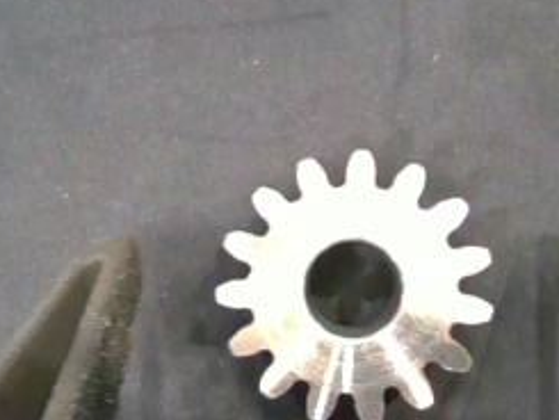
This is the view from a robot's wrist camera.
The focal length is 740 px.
Tell me the distance from the viewpoint to the smaller gear seen at (354, 284). No need to be exact. Don't use digits.
One hundred thirty-six millimetres.
Which has the larger depth value, the surface at (156, 19) or the surface at (363, 227)?
The surface at (156, 19).
What's the depth of the surface at (491, 163) in this frame? No need to be exact. Don't use digits.
One hundred thirty-nine millimetres.
depth of the surface at (55, 78)
No need to be exact. Don't use digits.
One hundred forty-seven millimetres.
